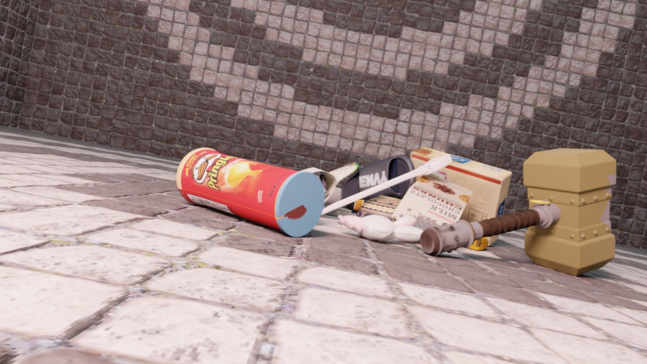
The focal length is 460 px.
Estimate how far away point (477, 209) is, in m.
0.965
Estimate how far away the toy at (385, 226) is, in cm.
68.6
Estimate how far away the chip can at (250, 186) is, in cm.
63.0
